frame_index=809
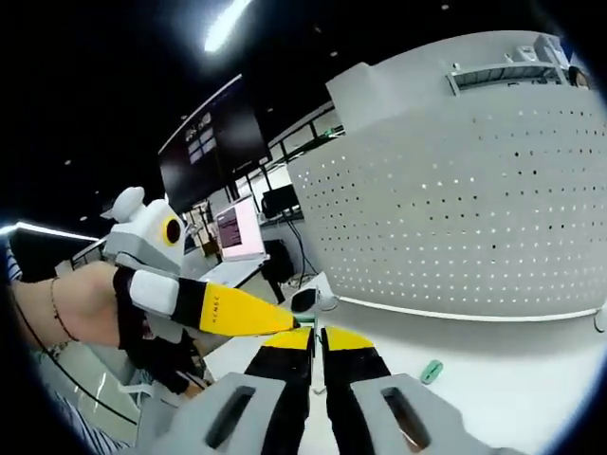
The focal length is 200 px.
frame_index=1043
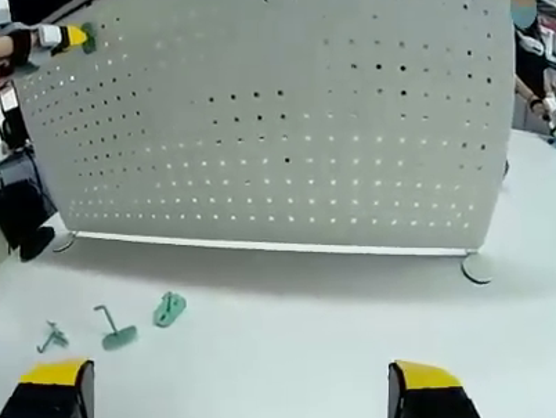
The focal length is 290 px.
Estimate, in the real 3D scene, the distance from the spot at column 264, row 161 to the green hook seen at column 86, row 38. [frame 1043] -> about 0.28m
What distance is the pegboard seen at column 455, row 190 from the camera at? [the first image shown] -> about 0.23m
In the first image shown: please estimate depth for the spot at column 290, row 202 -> about 2.97m
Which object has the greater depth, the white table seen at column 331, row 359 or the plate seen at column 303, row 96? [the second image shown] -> the plate
